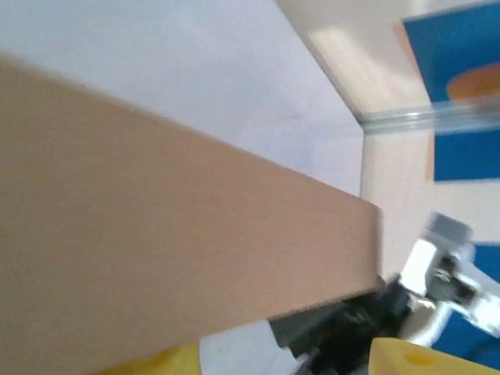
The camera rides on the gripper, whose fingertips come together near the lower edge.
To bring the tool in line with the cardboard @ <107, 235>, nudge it left.
